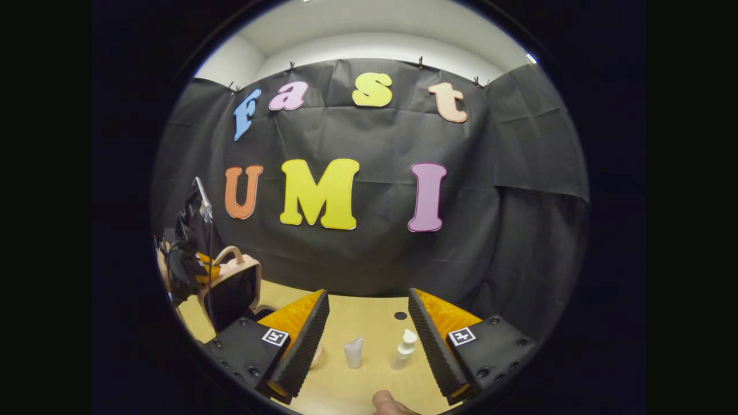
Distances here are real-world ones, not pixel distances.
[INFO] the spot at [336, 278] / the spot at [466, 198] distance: 71 cm
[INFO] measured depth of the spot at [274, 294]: 77 cm
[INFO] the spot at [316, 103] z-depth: 69 cm
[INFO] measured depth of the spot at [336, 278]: 81 cm
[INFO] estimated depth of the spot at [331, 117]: 70 cm
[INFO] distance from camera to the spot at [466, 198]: 74 cm
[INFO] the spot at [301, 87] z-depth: 68 cm
